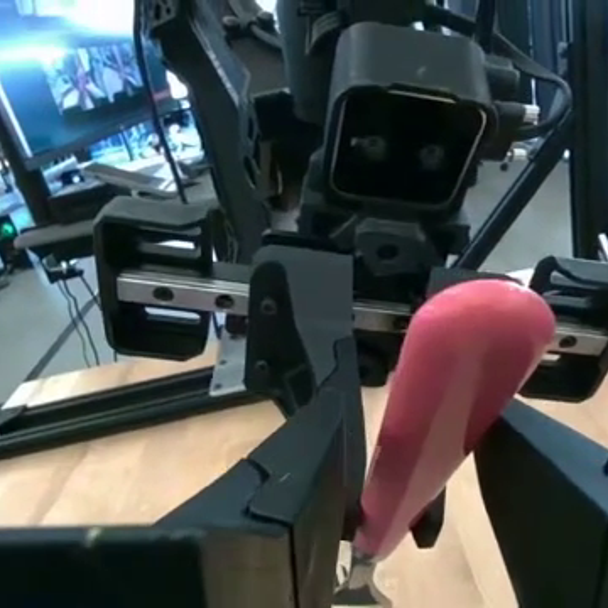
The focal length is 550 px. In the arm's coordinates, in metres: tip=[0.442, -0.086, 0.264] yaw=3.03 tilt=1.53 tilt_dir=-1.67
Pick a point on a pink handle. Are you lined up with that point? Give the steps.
Pink handle: pixel (450, 387)
Going straight down, the gripper lands: below the image
Error right in the image ≈ 0.007 m
Error up in the image ≈ -0.030 m, ignoring height (the point only appears above the landing spot because of the viewpoint)
Image right, in the arm's axes = (cos(yaw), sin(yaw)) = (cos(3.03), sin(3.03)) = (-0.994, 0.111)
Image up, in the arm's axes = (-sin(yaw), cos(yaw)) = (-0.111, -0.994)
Move = error right × image right + error up × image up = 0.007 × (-0.994, 0.111) + (-0.030) × (-0.111, -0.994) = (-0.004, 0.031) m
New position = tip + move = (0.442, -0.086) + (-0.004, 0.031) = (0.438, -0.055) m
Distance to move = √((-0.004)² + 0.031²) = 0.031 m
Lined up (within 0.02 m)? 0.031 ≥ 0.02, so no
